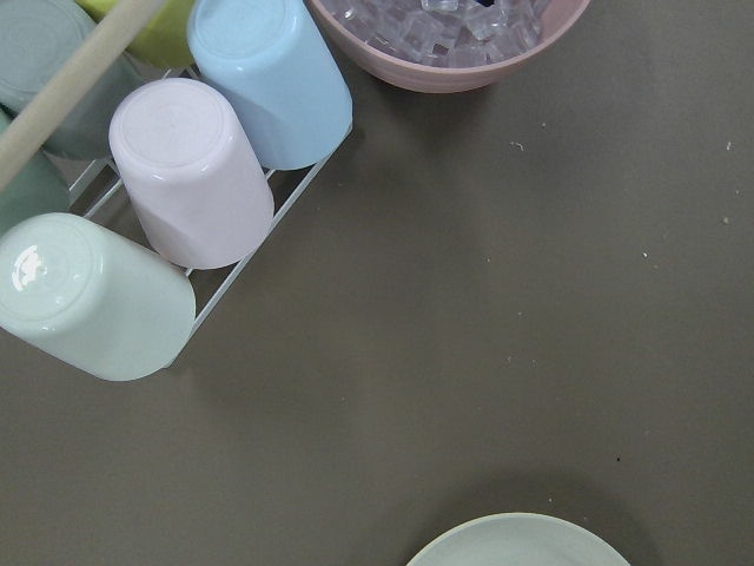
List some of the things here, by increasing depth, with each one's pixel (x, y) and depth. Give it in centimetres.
wooden stick: [48, 109]; 23.1 cm
pale mint cup: [73, 288]; 23.2 cm
pale mint cup: [37, 37]; 25.0 cm
pale pink cup: [198, 190]; 25.0 cm
light blue cup: [292, 101]; 27.4 cm
light blue cup: [39, 188]; 29.0 cm
pink bowl: [415, 83]; 35.0 cm
white wire rack: [97, 193]; 40.2 cm

